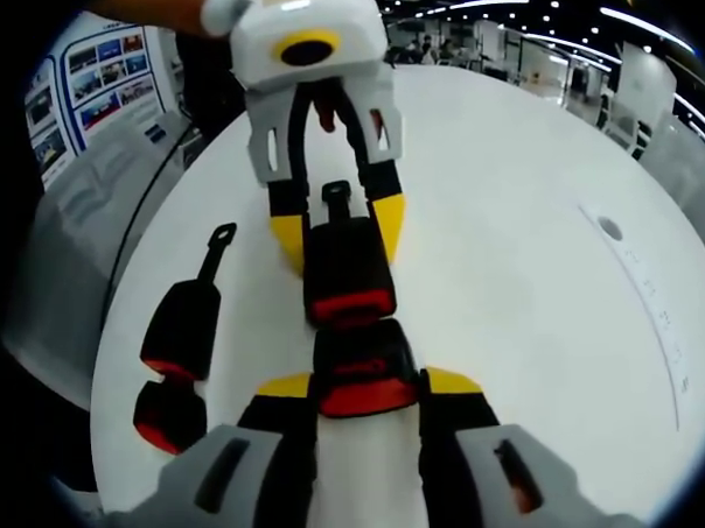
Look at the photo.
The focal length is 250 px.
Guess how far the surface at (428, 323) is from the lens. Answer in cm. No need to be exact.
14 centimeters.
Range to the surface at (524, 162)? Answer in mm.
Looks like 259 millimeters.
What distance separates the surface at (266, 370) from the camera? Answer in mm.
Close to 137 millimeters.
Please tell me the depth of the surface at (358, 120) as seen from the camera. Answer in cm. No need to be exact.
The depth is 13 centimeters.
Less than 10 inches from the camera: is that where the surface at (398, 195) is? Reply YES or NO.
YES
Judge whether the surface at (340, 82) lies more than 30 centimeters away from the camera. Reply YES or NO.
NO
